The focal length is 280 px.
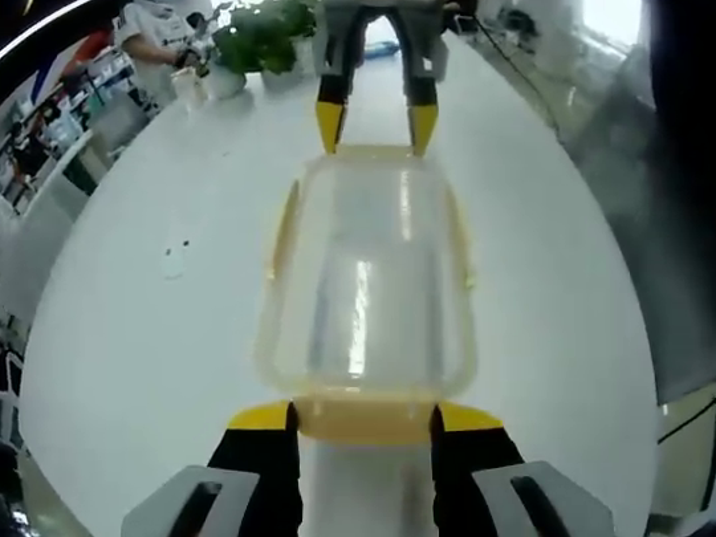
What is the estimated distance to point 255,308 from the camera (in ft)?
0.911

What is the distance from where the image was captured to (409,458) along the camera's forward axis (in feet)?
0.606

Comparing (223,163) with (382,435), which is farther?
(223,163)

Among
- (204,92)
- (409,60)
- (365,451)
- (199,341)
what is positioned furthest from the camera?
(204,92)

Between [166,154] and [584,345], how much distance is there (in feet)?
2.797

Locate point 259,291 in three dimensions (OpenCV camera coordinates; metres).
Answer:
(-0.106, 0.024, 0.288)

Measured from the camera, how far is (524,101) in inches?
17.87

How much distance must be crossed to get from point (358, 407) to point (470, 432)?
52 millimetres

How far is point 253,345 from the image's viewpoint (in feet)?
0.838

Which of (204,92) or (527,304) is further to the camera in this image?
(204,92)

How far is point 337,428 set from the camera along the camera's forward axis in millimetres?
109

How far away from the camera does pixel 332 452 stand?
19.5cm

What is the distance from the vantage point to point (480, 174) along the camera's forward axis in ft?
1.110

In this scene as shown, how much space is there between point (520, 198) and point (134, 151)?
40.39 inches

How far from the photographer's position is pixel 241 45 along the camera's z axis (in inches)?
18.44

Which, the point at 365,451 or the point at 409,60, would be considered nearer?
the point at 409,60

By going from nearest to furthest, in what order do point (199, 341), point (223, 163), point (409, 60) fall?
point (409, 60) → point (199, 341) → point (223, 163)

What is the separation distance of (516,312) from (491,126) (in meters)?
0.338

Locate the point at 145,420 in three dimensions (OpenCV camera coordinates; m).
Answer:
(-0.247, 0.175, 0.218)

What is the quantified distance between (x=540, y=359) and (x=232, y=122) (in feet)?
2.293

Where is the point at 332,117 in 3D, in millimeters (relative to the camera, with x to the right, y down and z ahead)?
(-21, -121, 201)

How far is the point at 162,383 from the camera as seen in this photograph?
0.241m

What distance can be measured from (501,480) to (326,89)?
9.80 inches
